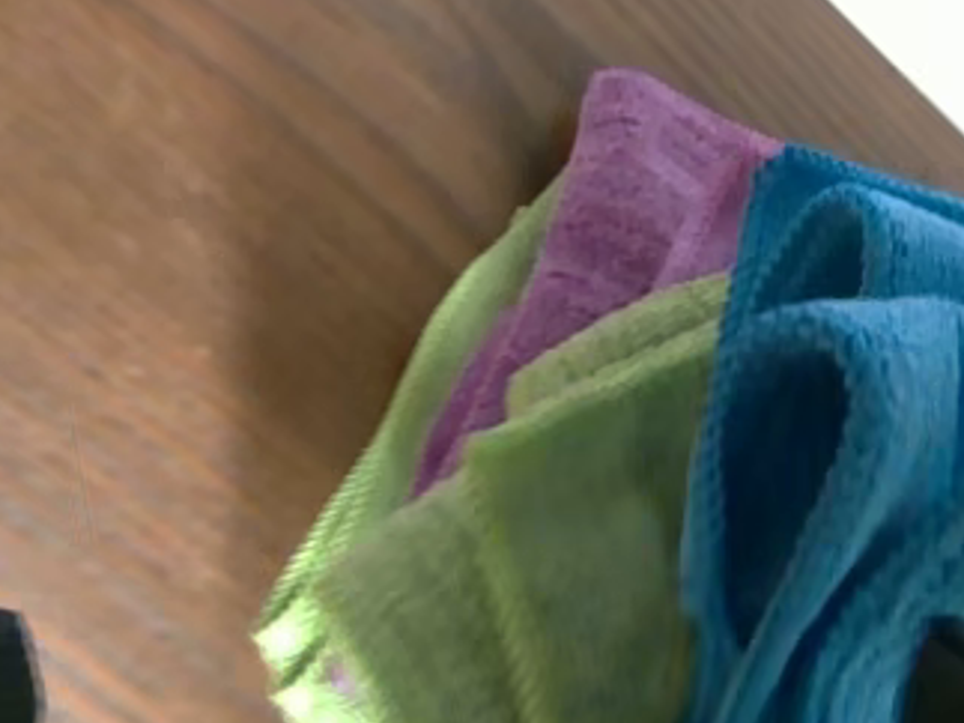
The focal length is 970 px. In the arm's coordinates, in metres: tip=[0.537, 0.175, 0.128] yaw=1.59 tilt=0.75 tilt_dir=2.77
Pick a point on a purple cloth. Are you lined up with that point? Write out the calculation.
Purple cloth: at (646, 222)
Where the gripper would land, going straight down: (329, 618)
Error right in the image: about 0.078 m
Error up in the image: about 0.083 m
Image right, in the arm's axes = (cos(yaw), sin(yaw)) = (cos(1.59), sin(1.59)) = (-0.019, 1.000)
Image up, in the arm's axes = (-sin(yaw), cos(yaw)) = (-1.000, -0.019)
Move = error right * image right + error up * image up = 0.078 * (-0.019, 1.000) + 0.083 * (-1.000, -0.019) = (-0.084, 0.076) m
Goal = tip + move = (0.537, 0.175) + (-0.084, 0.076) = (0.453, 0.251) m
Distance to move = sqrt((-0.084)^2 + 0.076^2) = 0.113 m
Lined up (within 0.02 m)? 0.113 >= 0.02, so no
